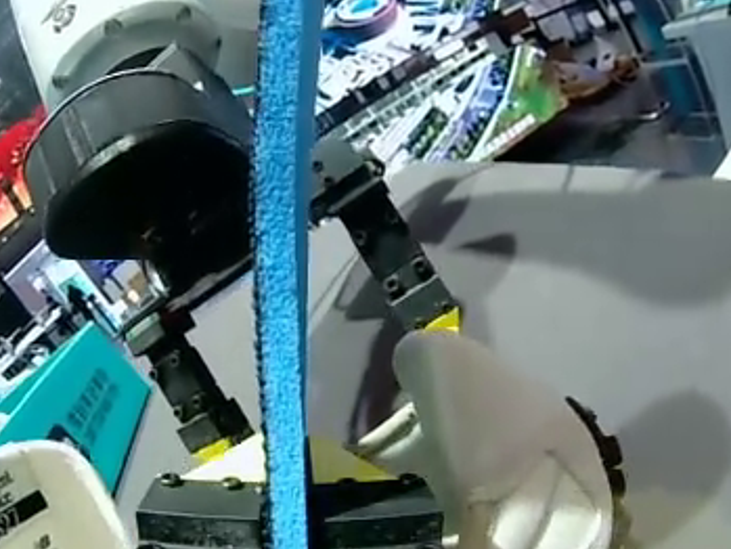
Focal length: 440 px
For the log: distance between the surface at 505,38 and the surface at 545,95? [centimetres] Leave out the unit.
44.7
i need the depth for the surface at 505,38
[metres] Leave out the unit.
2.474
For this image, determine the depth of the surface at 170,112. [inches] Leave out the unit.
4.3
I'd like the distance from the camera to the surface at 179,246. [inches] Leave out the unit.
6.2
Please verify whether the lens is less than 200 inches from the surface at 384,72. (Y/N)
Y
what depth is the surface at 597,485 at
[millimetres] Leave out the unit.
95
